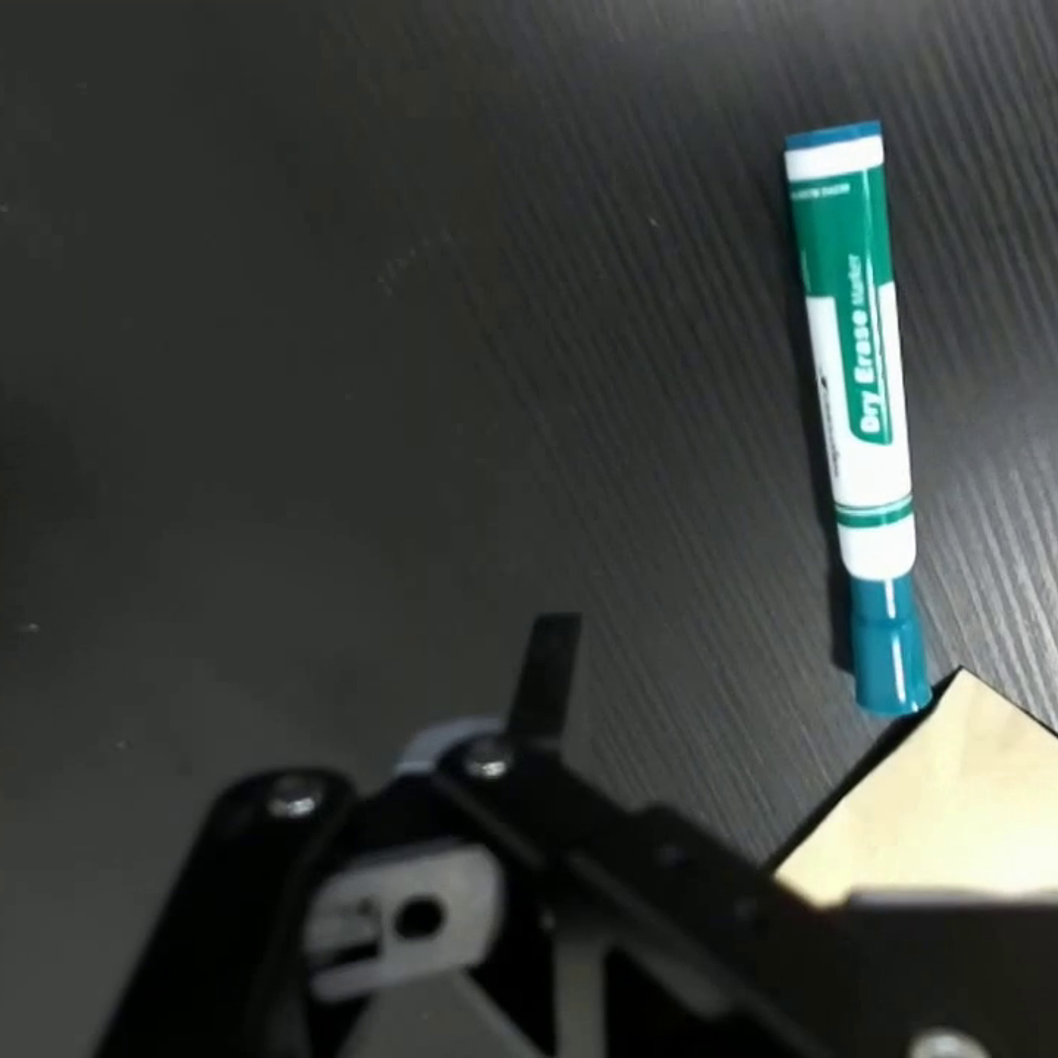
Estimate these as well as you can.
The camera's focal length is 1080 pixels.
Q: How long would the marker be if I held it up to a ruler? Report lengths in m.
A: 0.135
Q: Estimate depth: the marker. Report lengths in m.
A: 0.234
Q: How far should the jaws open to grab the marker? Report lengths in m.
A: 0.018
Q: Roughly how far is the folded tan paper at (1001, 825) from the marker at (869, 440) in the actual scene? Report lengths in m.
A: 0.118
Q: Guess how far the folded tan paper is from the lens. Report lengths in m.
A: 0.284
